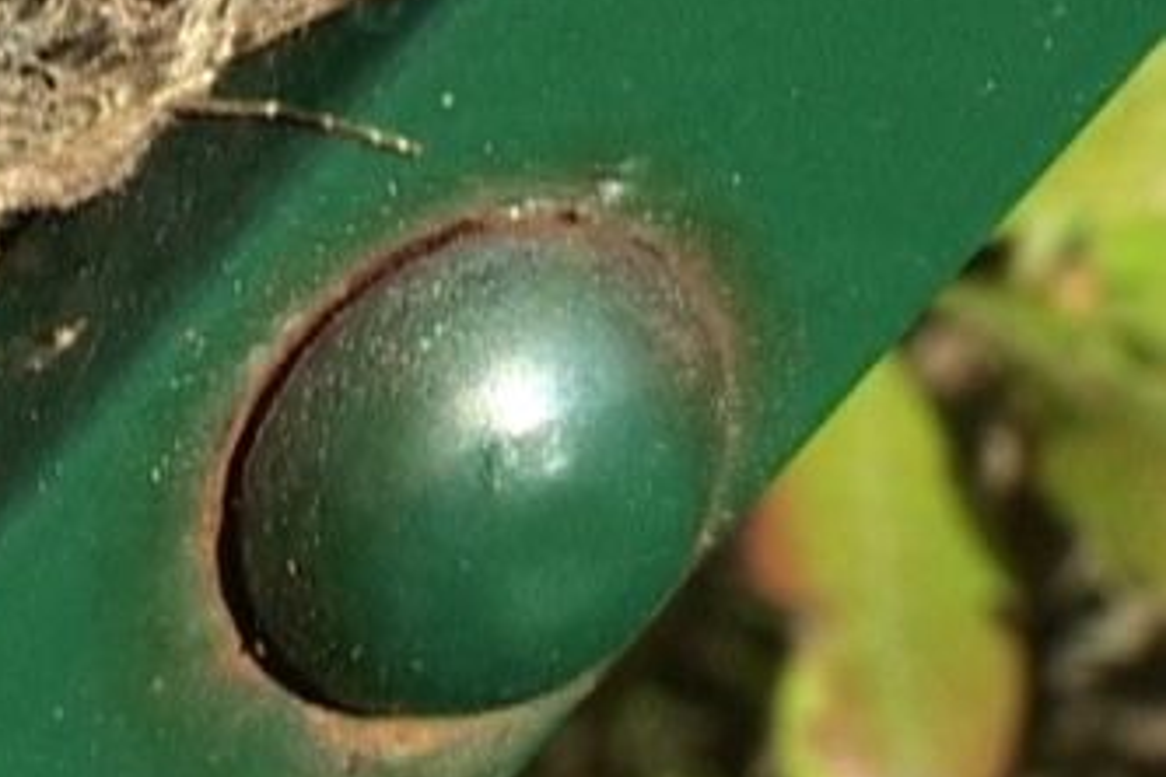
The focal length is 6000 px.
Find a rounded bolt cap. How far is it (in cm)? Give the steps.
Position in the image: (481, 470)
Opposite edges: (274, 670), (681, 274)
Span in the image = sqrt((681 - 274)^2 + (670 - 274)^2) = 568 px
Actual span: about 1.2 cm
Depth = focal length * actual span / span in the image = 6000 * 1.2 / 568 = 12.7 cm
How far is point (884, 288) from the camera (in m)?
0.132
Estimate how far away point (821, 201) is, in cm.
13.0
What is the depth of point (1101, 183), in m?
0.200
